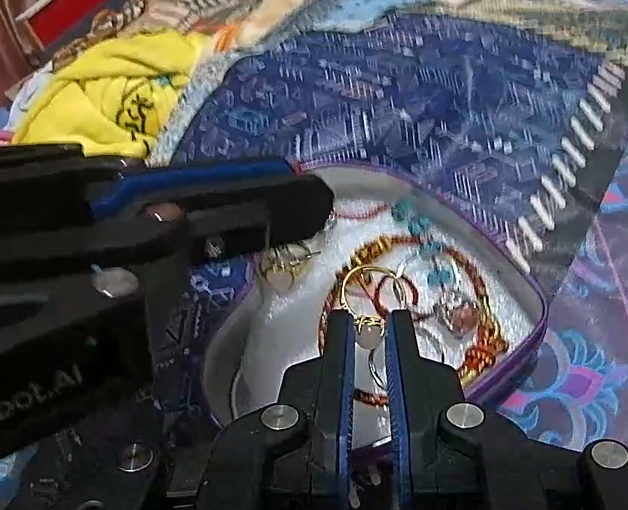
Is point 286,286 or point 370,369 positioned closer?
point 370,369

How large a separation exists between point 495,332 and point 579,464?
0.196ft

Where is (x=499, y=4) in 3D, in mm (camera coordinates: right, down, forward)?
(150, -205, 322)

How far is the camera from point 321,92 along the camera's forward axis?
0.21 m

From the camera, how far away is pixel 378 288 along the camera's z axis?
145mm

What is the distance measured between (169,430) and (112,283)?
4.06 inches

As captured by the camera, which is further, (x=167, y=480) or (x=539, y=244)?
(x=539, y=244)

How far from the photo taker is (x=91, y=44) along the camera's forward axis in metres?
0.70

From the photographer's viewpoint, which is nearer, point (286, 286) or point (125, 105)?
point (286, 286)

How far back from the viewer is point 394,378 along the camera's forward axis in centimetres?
9.3

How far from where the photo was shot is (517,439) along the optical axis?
2.78 inches

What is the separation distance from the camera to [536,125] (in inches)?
6.75

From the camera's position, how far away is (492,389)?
0.382 feet

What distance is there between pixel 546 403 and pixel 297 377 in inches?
3.47

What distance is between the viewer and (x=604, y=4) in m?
0.29

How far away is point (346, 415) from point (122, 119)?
15.62 inches

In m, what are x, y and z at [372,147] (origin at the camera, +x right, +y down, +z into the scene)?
(0.024, -0.044, 0.186)
